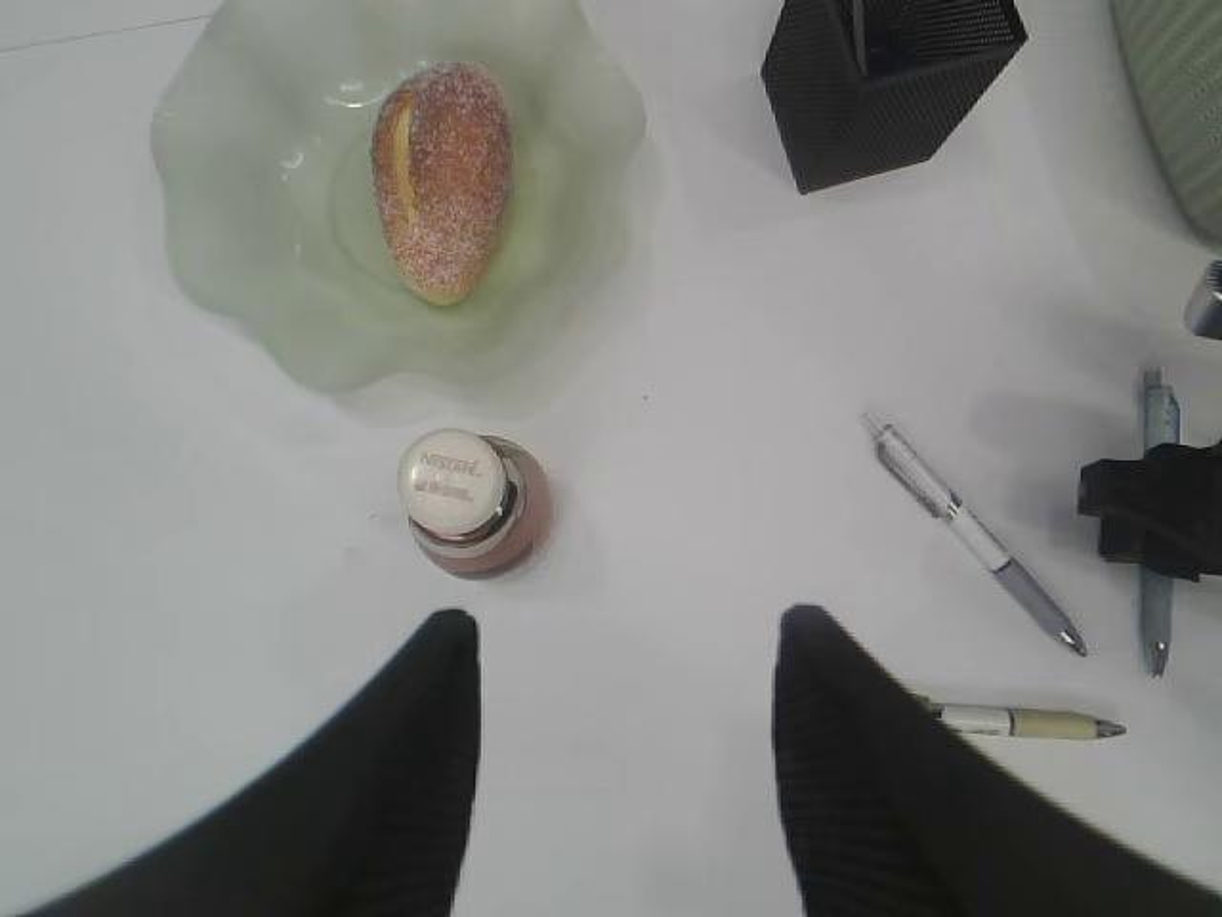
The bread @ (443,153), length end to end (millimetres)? 108
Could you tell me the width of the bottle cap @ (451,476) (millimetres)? 32
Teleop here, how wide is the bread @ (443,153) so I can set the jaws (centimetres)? 6.0
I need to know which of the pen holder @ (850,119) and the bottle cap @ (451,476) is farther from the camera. pen holder
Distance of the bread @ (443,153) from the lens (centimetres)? 41.1
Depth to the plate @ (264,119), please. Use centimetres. 45.7
